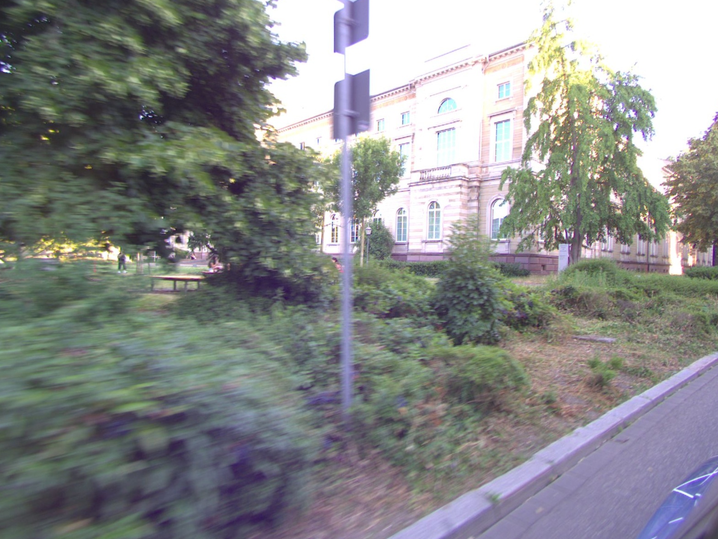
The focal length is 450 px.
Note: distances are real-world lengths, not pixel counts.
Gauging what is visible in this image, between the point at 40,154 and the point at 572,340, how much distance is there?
820 centimetres

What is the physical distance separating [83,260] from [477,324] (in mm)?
5078

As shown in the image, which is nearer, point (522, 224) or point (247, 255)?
point (247, 255)

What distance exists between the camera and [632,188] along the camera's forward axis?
26.6 m

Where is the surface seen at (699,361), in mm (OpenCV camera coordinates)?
(5190, 1352, 7406)

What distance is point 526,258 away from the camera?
36.2m

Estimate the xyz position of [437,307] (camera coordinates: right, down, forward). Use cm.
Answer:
(123, 58, 732)

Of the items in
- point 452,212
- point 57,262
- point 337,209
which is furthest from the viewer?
point 452,212

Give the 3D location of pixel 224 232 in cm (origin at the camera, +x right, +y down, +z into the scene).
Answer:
(-174, -47, 574)

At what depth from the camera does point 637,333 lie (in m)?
8.59

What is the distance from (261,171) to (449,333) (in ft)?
12.0

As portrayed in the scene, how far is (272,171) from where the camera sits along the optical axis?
6.38 metres

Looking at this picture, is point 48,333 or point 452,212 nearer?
point 48,333

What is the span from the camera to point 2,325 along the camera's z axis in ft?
10.1

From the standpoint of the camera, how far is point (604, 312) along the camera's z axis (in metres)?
10.8

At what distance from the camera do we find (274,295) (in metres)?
6.30

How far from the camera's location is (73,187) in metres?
4.32

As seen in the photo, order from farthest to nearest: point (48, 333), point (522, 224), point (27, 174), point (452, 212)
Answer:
point (452, 212), point (522, 224), point (27, 174), point (48, 333)

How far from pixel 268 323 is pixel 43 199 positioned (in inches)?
105

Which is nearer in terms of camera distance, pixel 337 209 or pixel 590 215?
pixel 337 209

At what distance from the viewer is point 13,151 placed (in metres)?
4.20

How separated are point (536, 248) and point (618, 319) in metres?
28.5

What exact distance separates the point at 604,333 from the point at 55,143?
346 inches
